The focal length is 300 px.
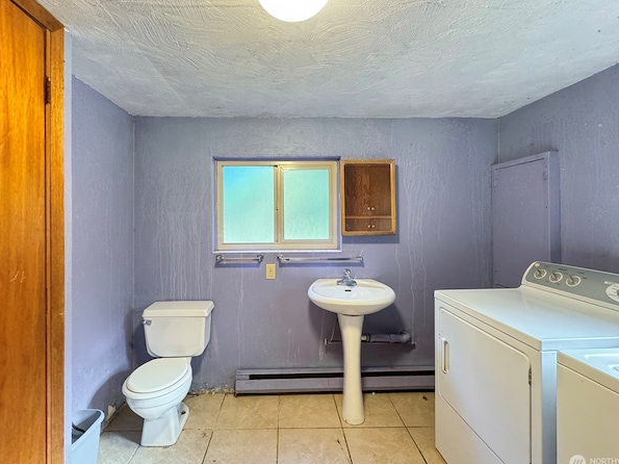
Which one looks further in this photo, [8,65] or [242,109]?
[242,109]

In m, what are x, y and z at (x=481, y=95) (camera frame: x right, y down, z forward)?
(1.04, -0.83, 1.80)

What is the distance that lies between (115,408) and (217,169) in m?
1.73

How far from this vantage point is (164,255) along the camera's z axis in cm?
220

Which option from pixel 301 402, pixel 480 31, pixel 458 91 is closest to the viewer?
pixel 480 31

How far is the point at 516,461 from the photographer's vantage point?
1.04 m

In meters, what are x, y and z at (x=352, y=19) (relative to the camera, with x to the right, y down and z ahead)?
(0.16, -0.78, 1.11)

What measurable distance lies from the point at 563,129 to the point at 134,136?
2.73 meters

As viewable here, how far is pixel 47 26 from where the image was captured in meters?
1.14

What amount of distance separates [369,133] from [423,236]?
863 millimetres

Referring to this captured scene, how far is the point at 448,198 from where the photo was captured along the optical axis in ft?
7.30

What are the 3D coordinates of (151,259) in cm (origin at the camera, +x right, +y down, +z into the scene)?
(-113, 20, 220)

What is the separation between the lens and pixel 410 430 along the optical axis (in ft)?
5.83

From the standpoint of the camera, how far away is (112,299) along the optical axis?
1.96m

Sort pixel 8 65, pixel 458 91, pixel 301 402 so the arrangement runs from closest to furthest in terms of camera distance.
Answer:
pixel 8 65 → pixel 458 91 → pixel 301 402

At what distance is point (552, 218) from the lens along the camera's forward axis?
67.2 inches

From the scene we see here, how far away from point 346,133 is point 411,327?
1517 mm

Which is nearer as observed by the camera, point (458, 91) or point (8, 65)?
point (8, 65)

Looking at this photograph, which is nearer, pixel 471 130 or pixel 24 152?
pixel 24 152

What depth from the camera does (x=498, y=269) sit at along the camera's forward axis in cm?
214

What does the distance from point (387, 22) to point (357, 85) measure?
0.54m

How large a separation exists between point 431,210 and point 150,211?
2.04m

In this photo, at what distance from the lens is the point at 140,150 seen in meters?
2.19
